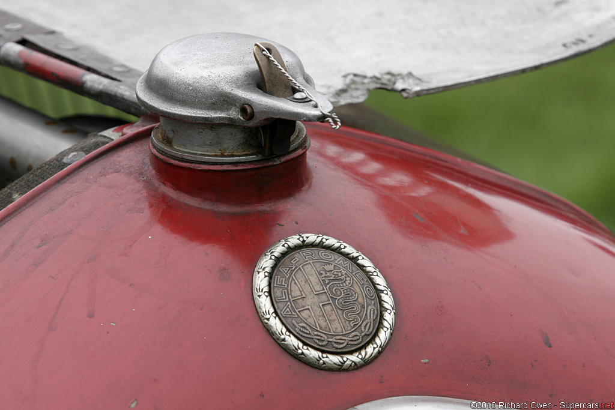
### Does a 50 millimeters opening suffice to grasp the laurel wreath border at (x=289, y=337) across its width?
no

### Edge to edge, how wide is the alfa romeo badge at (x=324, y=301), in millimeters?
73 millimeters

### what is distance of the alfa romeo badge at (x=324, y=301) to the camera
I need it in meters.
0.396 meters

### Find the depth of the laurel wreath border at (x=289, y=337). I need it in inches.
15.2 inches

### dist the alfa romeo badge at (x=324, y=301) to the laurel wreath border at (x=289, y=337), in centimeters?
2.5 centimeters

